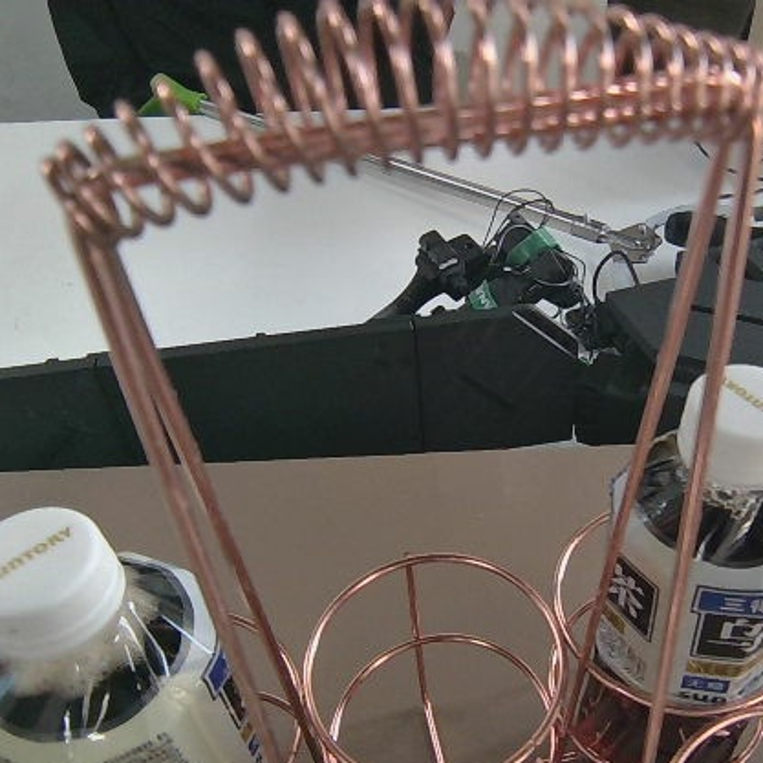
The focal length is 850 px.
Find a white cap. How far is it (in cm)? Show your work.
Location: (41, 577)
Opposite edges: (3, 519), (80, 644)
Apparent span = sqrt((80 - 3)^2 + (644 - 519)^2) = 147 px
True span ≈ 3.4 cm
Distance from the camera = focal length * true span / apparent span = 850 * 3.4 / 147 = 19.7 cm
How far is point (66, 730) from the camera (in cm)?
20.5
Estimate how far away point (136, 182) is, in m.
0.10
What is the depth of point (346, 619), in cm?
42.3
